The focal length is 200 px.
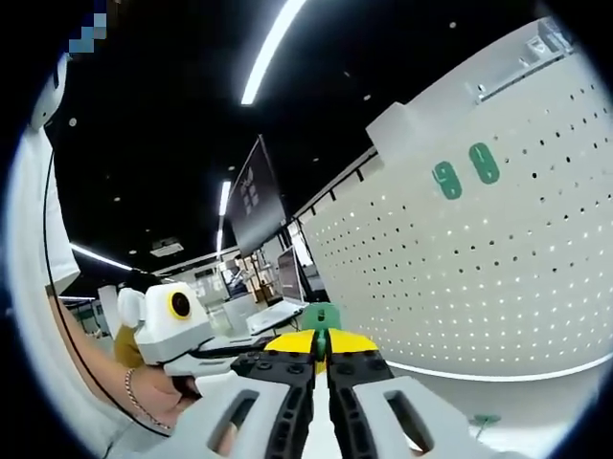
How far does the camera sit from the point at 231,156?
2.64 m

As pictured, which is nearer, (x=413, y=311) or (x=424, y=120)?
(x=413, y=311)

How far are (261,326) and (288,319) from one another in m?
0.11

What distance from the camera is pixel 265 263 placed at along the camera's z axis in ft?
15.90

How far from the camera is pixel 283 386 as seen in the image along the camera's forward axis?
52 mm

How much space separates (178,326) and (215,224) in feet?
15.99

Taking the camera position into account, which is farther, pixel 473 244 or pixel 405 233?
pixel 405 233

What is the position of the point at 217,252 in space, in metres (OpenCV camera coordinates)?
(-2.861, 0.514, 5.276)

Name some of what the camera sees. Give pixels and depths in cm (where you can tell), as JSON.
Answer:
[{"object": "green hook assembly", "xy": [321, 316], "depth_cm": 12.8}, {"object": "freestanding plate", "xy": [498, 277]}]

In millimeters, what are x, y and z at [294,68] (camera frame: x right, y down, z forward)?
(-256, -1807, 1632)

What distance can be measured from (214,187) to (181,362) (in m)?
3.63

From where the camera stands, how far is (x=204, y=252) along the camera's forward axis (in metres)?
5.06

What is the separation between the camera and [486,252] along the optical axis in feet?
0.57

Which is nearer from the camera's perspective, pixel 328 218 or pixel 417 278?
pixel 417 278

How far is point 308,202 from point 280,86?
11.552 feet

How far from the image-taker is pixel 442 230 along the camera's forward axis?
21.9cm

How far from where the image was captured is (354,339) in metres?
0.09

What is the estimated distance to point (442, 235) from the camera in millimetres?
221
